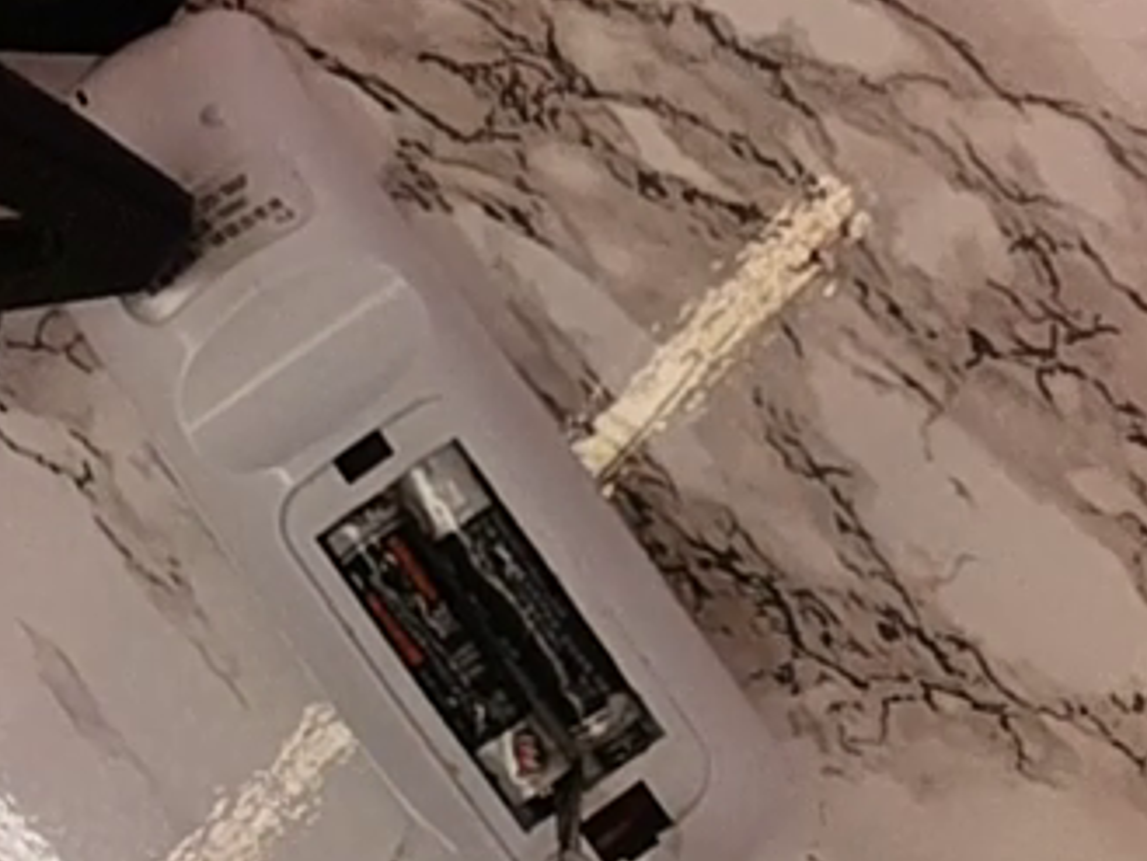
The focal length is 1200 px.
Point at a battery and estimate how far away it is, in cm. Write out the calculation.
Position in the image: (381, 549)
Opposite edges: (352, 512), (551, 803)
Size in pixels = sqrt((551 - 352)**2 + (803 - 512)**2) = 353 px
Real size ~ 4.4 cm
Distance from the camera = focal length * real size / size in pixels = 1200 * 4.4 / 353 = 15.0 cm
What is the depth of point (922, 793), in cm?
17.0
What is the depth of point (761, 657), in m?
0.168
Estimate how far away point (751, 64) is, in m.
0.167
